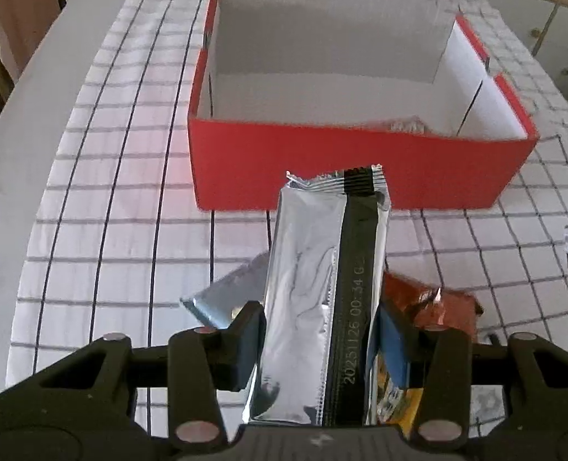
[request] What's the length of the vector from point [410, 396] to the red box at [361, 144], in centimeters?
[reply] 17.8
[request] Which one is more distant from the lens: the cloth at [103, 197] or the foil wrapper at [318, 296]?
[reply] cloth
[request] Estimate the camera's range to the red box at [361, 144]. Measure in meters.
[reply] 0.280
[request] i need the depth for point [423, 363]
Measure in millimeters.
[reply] 94
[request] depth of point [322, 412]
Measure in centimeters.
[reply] 11.4
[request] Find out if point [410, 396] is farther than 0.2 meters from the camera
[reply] yes
